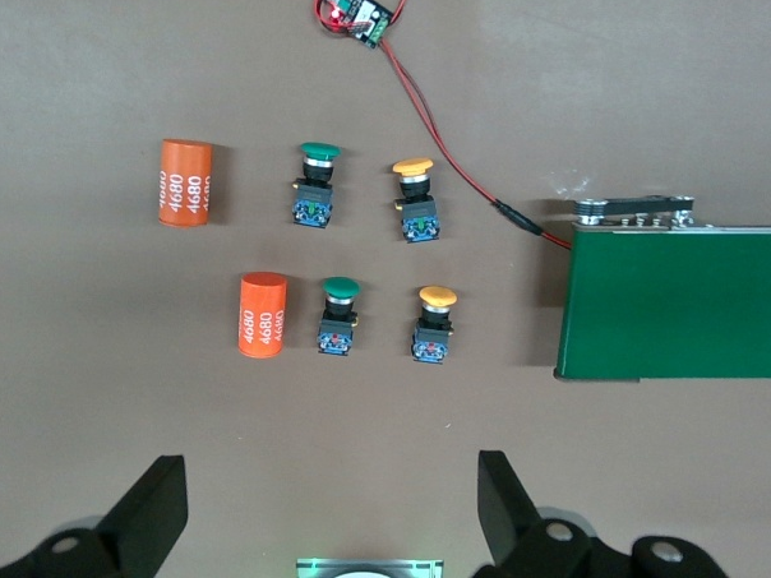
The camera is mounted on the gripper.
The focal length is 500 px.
[INFO] the orange cylinder at (185, 157) horizontal offset from tool tip (mm; positive means right): -157
[INFO] end effector centering move for the yellow button at (418, 166) (mm; count right and down as positive): (58, -139)
[INFO] the green-capped button at (321, 151) left-right offset from the jaws (mm; use signs: + is right): -33
